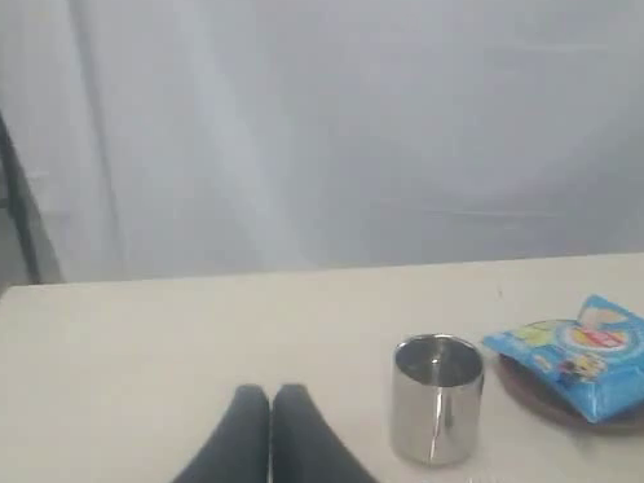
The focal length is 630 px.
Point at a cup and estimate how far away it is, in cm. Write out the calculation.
Location: (439, 369)
Edge pixels: (435, 465), (439, 334)
Size in pixels = √((439 - 435)² + (465 - 334)²) = 131 px
Actual size ≈ 10.0 cm
Depth = focal length · actual size / size in pixels = 630 · 10.0 / 131 = 48.1 cm
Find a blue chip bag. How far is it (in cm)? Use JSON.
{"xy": [608, 360], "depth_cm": 51.7}
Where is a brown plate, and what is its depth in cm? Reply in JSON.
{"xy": [519, 380], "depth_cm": 55.9}
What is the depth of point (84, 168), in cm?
109.0
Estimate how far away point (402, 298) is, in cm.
72.6
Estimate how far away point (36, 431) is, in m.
0.565
